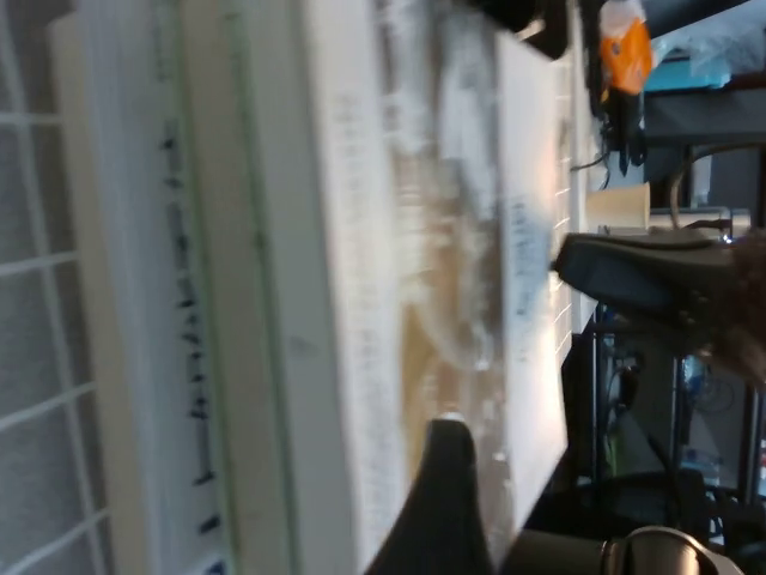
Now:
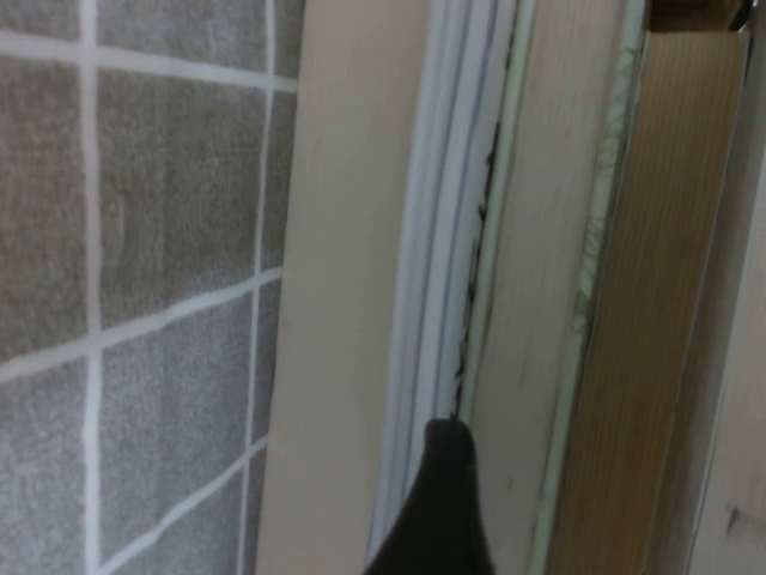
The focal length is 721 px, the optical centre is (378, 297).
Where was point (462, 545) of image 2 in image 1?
on the gripper
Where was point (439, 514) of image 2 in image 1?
on the gripper
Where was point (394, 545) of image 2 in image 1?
on the gripper
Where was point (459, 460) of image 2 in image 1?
on the gripper
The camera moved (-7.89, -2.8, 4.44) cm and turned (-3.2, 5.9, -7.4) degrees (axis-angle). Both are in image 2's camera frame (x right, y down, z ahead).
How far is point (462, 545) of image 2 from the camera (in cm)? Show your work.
Match in image 1: it moves with the camera, so can't triangulate
Depth by eye ≈ 7.7 cm
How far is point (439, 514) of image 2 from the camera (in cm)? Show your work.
Match in image 1: it moves with the camera, so can't triangulate
Depth by eye ≈ 8.3 cm
